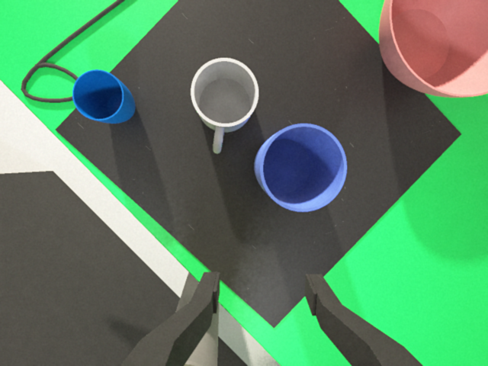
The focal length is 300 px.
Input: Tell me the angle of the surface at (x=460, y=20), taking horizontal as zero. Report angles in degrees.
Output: 58
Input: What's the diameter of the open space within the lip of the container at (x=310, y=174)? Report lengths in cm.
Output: 8.5
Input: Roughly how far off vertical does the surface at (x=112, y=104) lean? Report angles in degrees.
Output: 89
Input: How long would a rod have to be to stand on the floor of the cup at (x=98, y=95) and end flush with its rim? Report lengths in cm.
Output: 7.2
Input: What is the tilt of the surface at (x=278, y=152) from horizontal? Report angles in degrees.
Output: 0
